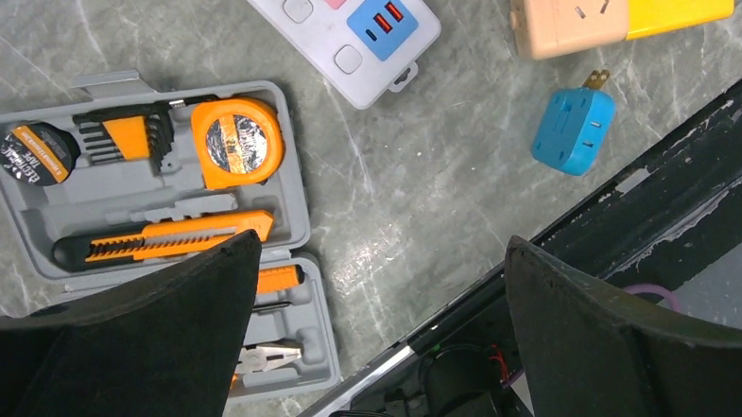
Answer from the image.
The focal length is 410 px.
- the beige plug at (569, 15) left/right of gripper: Right.
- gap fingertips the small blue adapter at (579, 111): 181 millimeters.
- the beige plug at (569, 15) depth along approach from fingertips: 152 millimeters.
